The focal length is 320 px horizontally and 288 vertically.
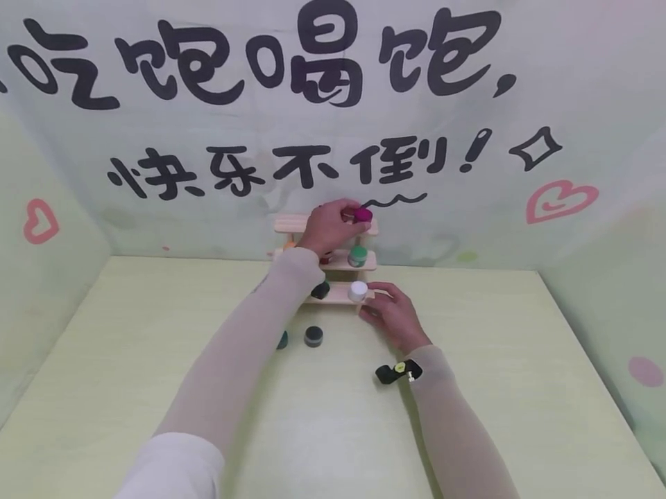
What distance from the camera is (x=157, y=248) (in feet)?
2.31

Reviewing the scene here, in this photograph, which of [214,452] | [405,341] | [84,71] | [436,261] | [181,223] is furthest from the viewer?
[436,261]

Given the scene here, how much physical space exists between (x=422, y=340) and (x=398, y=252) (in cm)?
26.5

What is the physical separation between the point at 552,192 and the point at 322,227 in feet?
1.34

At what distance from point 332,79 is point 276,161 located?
0.17m

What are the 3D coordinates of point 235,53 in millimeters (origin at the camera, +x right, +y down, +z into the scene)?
(-120, -265, 390)

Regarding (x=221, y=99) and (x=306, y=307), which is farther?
(x=306, y=307)

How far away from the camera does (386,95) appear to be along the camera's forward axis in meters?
0.44

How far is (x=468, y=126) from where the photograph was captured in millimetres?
481

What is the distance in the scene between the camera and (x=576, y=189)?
568 millimetres

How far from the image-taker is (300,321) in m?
0.63

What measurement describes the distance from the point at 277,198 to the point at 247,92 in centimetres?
21.2

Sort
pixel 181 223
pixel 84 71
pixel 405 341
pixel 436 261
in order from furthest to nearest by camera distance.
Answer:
pixel 436 261 → pixel 181 223 → pixel 405 341 → pixel 84 71

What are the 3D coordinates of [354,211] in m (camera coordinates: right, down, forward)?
(0.039, -0.078, 0.607)

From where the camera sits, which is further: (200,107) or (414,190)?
(414,190)

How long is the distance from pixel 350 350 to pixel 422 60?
1.671 ft

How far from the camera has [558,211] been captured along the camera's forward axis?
60.3 cm

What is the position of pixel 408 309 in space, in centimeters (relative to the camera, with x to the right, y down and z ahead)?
(13.2, 11.7, 57.0)

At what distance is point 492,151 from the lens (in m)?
0.51

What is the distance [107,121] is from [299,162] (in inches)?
11.06

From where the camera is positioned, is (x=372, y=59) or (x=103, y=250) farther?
(x=103, y=250)

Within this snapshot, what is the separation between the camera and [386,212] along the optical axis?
0.64 meters

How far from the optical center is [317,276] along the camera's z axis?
1.566 feet
